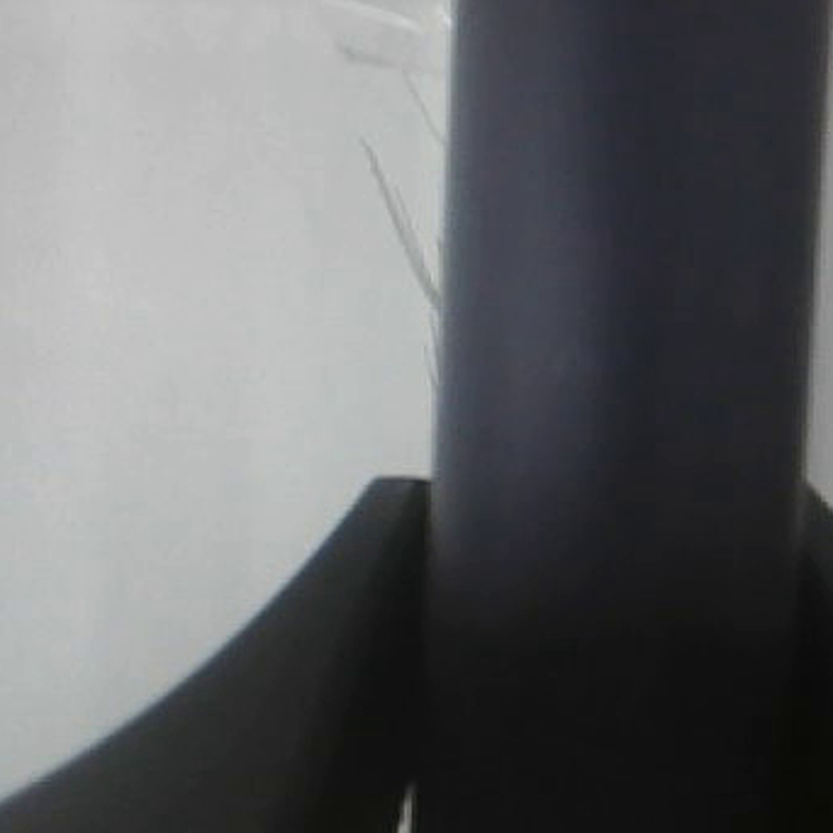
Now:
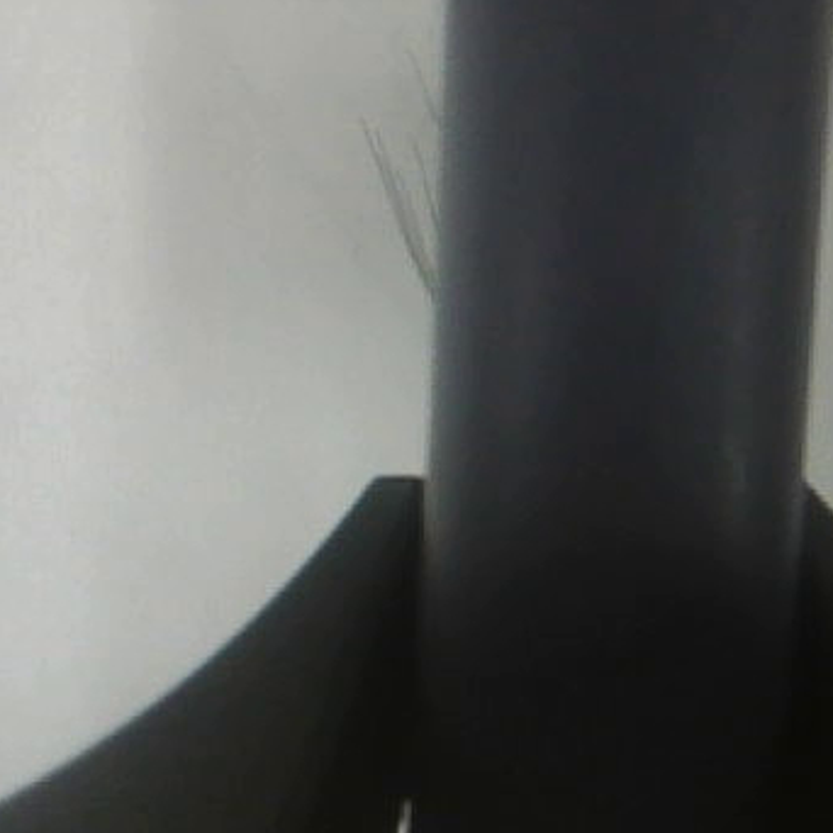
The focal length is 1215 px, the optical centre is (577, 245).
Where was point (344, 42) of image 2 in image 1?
[251, 19]
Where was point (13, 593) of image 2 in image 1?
[35, 379]
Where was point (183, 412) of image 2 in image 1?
[148, 259]
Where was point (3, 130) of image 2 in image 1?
[41, 73]
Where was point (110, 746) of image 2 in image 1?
on the gripper
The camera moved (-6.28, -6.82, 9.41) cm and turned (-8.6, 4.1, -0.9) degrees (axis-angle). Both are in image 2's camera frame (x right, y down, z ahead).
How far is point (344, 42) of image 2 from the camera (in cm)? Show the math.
In image 1: (251, 19)
Lens distortion: small
With the camera's turn undone = (251, 19) rotated by (8.6, -4.1, 0.9) degrees = (145, -191)
Shift in y = -191 - 42 = -233 px
Pixels from centre = -191 - 245 = -436 px
Depth = (focal length * move down - pixels from centre * move ahead) / shift = (1215 * (-6.82) - (-436) * 9.41) / (-233) = (-8286.3 - (-4102.76)) / (-233) = -4183.54 / (-233) = 18.0 cm
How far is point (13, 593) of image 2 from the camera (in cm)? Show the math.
In image 1: (35, 379)
Lens distortion: small
With the camera's turn undone = (35, 379) rotated by (8.6, -4.1, 0.9) degrees = (-71, 188)
Shift in y = 188 - 593 = -405 px
Pixels from centre = 188 - 245 = -57 px
Depth = (focal length * move down - pixels from centre * move ahead) / shift = (1215 * (-6.82) - (-57) * 9.41) / (-405) = (-8286.3 - (-536.37)) / (-405) = -7749.93 / (-405) = 19.1 cm
